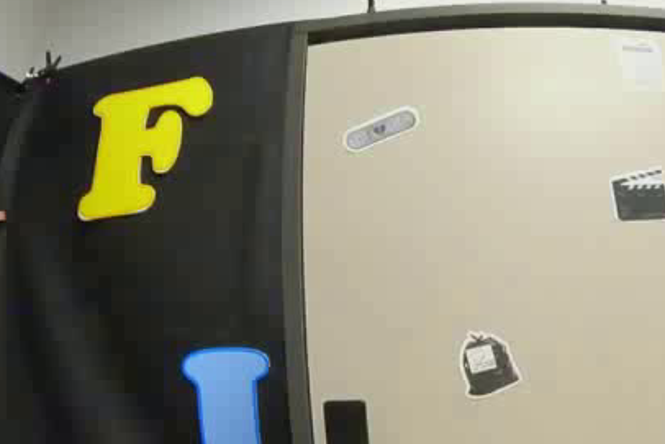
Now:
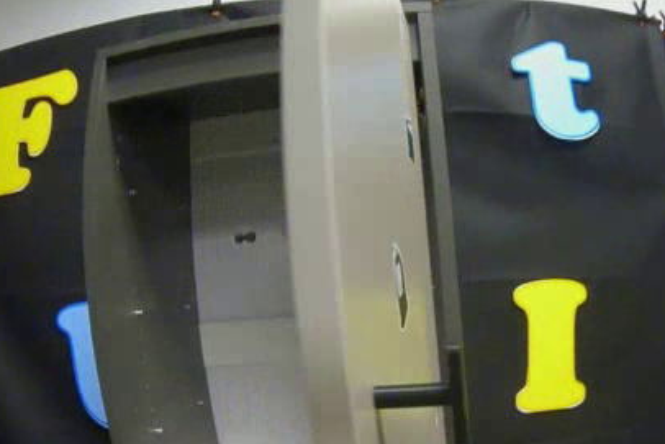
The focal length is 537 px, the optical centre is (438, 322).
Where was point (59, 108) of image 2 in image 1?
[191, 120]
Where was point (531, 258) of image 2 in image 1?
out of view
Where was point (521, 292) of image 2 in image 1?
out of view
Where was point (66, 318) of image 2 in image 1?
[196, 363]
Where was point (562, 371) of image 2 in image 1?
out of view
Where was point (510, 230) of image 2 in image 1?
out of view
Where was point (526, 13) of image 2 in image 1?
out of view
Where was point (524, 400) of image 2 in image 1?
out of view
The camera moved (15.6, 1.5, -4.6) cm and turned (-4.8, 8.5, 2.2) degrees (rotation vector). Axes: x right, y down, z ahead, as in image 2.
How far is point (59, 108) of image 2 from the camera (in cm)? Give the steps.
Match in image 1: (191, 120)
Lens distortion: too large to triangulate
Depth by eye ≈ 77.8 cm
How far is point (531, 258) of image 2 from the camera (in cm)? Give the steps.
Match in image 1: out of view, so can't triangulate
Depth by eye ≈ 107.0 cm
